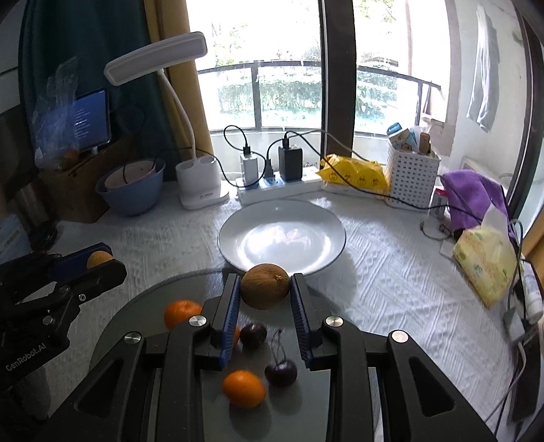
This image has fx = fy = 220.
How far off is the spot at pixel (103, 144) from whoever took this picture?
The spot at pixel (103, 144) sits about 42.1 centimetres away.

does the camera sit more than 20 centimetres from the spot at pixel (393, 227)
Yep

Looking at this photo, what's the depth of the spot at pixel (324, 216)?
33.9 centimetres from the camera.

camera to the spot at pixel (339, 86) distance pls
Somewhere near 40.7 centimetres.

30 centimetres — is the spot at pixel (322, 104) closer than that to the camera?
Nope

